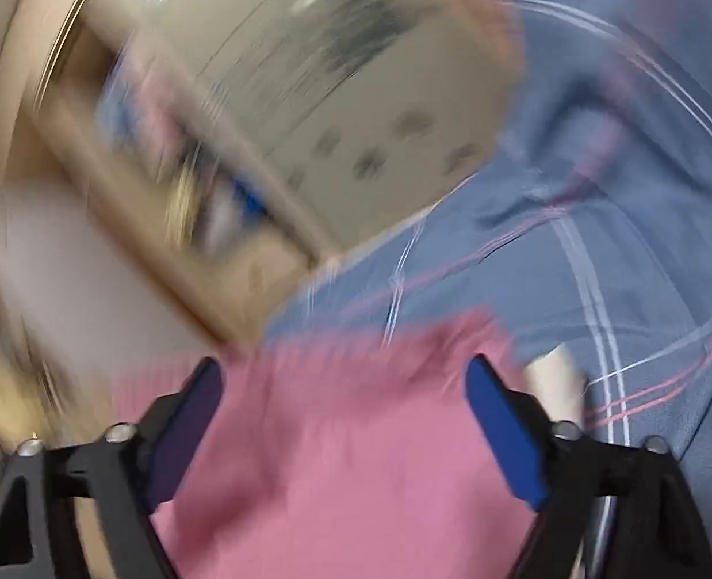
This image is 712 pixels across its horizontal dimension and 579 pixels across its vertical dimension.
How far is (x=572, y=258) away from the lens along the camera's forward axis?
0.39 m

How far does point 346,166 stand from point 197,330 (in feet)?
6.02

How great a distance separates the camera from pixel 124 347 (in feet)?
5.94

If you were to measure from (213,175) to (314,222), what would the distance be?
43.9 cm

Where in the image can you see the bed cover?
(666, 235)

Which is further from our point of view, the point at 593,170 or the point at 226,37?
the point at 226,37

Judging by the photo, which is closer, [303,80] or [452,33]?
[452,33]

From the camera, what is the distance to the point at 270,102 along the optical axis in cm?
94.5

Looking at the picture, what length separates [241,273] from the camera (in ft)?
4.60

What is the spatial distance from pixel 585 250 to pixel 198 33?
1.19 m

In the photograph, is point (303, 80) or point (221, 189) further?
point (221, 189)

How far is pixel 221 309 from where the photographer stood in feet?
4.72

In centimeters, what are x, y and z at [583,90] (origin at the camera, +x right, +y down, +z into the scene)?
(30.1, -25.2, 33.8)

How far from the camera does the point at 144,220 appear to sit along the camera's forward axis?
127.4cm

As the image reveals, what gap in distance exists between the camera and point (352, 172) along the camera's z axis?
1030mm

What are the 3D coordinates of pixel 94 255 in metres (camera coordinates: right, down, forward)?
(-1.698, -0.194, 1.844)

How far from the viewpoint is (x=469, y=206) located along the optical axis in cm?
67.9

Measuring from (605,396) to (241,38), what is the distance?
1.17 m
